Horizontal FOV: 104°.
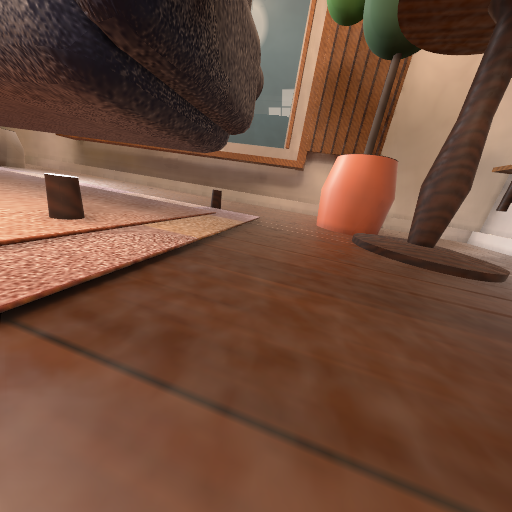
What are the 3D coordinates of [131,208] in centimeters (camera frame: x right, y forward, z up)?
(-48.3, 76.7, 18.4)

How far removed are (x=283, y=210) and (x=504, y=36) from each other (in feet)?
5.488

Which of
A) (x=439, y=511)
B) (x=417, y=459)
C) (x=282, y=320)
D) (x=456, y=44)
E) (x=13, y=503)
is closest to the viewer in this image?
(x=13, y=503)

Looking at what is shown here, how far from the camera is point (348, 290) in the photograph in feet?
1.378

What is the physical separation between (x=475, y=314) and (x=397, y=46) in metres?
1.409

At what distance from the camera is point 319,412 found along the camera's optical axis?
0.169 m

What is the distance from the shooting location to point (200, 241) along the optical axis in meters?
0.591

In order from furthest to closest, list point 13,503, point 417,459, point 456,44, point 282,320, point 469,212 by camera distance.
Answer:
1. point 469,212
2. point 456,44
3. point 282,320
4. point 417,459
5. point 13,503

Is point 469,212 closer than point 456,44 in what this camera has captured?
No

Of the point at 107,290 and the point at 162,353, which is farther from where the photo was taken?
the point at 107,290

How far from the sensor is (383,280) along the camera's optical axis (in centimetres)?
51.5

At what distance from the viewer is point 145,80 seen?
54.9 centimetres

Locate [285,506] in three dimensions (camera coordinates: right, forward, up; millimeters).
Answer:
(17, 115, -146)

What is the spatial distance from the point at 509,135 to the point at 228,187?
2.625m

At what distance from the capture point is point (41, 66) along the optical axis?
1.495 feet

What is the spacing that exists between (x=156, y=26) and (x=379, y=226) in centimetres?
129.9

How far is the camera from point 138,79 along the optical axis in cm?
53.1

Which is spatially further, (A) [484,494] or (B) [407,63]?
(B) [407,63]

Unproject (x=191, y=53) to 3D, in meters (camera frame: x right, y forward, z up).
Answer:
(-0.175, 0.537, 0.550)

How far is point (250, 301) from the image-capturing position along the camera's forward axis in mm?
319

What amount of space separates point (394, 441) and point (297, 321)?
149 millimetres

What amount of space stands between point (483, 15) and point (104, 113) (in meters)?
1.463

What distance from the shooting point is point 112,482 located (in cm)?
11.3
